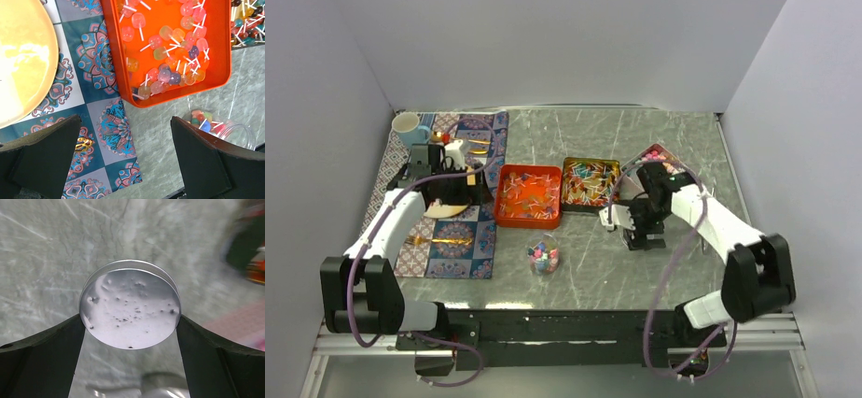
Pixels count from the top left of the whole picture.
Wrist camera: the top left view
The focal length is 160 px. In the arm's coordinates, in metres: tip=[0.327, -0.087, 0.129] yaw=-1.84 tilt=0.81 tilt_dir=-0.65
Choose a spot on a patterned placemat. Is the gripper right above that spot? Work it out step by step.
Patterned placemat: pixel (112, 120)
Where the gripper would land: (102, 101)
Error right in the picture: about 0.017 m
Error up in the picture: about -0.032 m
Picture right, in the arm's axes = (cos(yaw), sin(yaw)) = (cos(-1.84), sin(-1.84)) = (-0.266, -0.964)
Picture up, in the arm's axes = (-sin(yaw), cos(yaw)) = (0.964, -0.266)
Move = error right * picture right + error up * picture up = 0.017 * (-0.266, -0.964) + (-0.032) * (0.964, -0.266) = (-0.035, -0.008) m
New position = tip + move = (0.327, -0.087) + (-0.035, -0.008) = (0.292, -0.095) m
Distance to move = sqrt((-0.035)^2 + (-0.008)^2) = 0.036 m
Lined up (within 0.02 m)? 0.036 >= 0.02, so no
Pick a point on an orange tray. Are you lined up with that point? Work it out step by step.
Orange tray: pixel (174, 46)
Where the gripper would land: (102, 101)
Error right in the picture: about 0.123 m
Error up in the picture: about 0.092 m
Picture right, in the arm's axes = (cos(yaw), sin(yaw)) = (cos(-1.84), sin(-1.84)) = (-0.266, -0.964)
Picture up, in the arm's axes = (-sin(yaw), cos(yaw)) = (0.964, -0.266)
Move = error right * picture right + error up * picture up = 0.123 * (-0.266, -0.964) + 0.092 * (0.964, -0.266) = (0.056, -0.143) m
New position = tip + move = (0.327, -0.087) + (0.056, -0.143) = (0.383, -0.230) m
Distance to move = sqrt(0.056^2 + (-0.143)^2) = 0.154 m
Lined up (within 0.02 m)? 0.154 >= 0.02, so no
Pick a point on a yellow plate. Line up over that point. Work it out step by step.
Yellow plate: pixel (20, 58)
Where the gripper would land: (102, 101)
Error right in the picture: about -0.103 m
Error up in the picture: about 0.061 m
Picture right, in the arm's axes = (cos(yaw), sin(yaw)) = (cos(-1.84), sin(-1.84)) = (-0.266, -0.964)
Picture up, in the arm's axes = (-sin(yaw), cos(yaw)) = (0.964, -0.266)
Move = error right * picture right + error up * picture up = -0.103 * (-0.266, -0.964) + 0.061 * (0.964, -0.266) = (0.086, 0.083) m
New position = tip + move = (0.327, -0.087) + (0.086, 0.083) = (0.413, -0.004) m
Distance to move = sqrt(0.086^2 + 0.083^2) = 0.120 m
Lined up to begin with (within 0.02 m)? 0.120 >= 0.02, so no
